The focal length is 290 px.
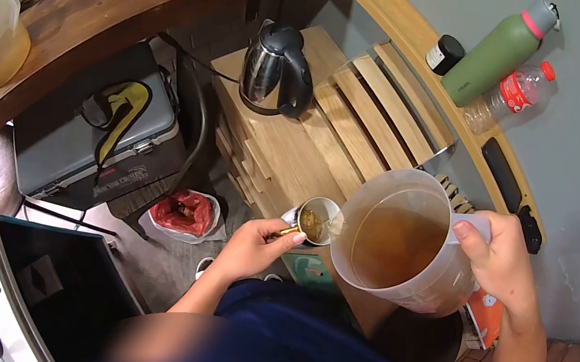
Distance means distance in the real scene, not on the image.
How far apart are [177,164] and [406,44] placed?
83.6cm

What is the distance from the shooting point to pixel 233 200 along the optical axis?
1.451 meters

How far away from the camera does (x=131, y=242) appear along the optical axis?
129.5cm

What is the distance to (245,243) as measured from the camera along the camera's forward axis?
0.374 metres

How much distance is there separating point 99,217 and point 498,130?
1670mm

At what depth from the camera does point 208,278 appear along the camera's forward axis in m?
0.354

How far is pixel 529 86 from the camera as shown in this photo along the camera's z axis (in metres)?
0.359

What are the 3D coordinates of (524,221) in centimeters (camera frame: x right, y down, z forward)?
(49.7, 9.1, 44.8)

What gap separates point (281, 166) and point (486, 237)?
1.746ft

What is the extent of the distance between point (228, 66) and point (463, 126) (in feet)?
2.006

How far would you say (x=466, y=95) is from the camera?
0.448 m

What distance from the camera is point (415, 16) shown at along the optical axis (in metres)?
0.532

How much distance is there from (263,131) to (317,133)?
0.451 feet

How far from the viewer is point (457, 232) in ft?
0.739

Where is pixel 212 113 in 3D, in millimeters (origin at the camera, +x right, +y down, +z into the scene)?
(-325, -287, 1160)

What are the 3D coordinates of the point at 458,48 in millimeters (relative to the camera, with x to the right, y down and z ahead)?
(338, -252, 448)

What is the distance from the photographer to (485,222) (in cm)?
23.6
